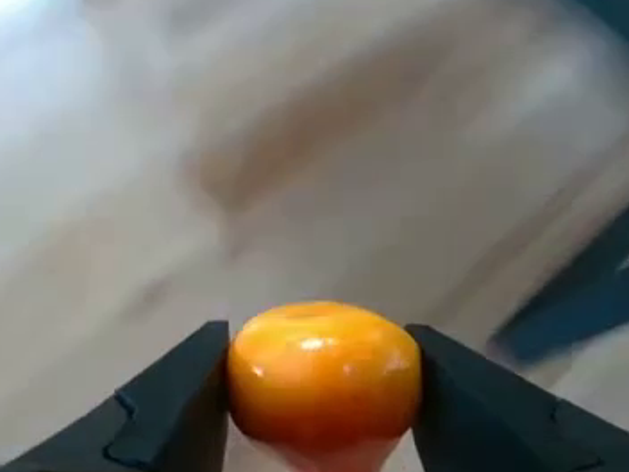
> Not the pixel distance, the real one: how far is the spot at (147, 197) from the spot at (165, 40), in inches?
3.3 in
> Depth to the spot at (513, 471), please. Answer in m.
That's 0.067 m.
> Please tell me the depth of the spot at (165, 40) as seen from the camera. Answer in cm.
27.0 cm.
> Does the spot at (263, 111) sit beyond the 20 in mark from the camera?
No
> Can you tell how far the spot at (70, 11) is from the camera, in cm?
Approximately 26.7 cm.
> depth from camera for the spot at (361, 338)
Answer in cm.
It's roughly 8.6 cm from the lens.
